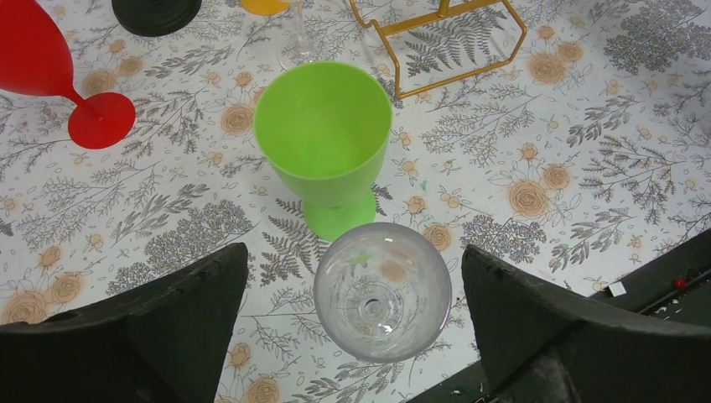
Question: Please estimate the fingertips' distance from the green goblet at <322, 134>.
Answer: Approximately 15.6 cm.

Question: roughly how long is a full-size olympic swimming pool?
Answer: an olympic swimming pool is 50 metres long.

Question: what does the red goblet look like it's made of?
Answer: it looks like it's made of plastic.

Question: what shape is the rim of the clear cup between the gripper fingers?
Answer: the rim is round, like a circle.

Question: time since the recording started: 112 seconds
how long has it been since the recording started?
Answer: it's been 112 seconds since the recording started.

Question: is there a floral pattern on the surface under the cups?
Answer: yes, there is

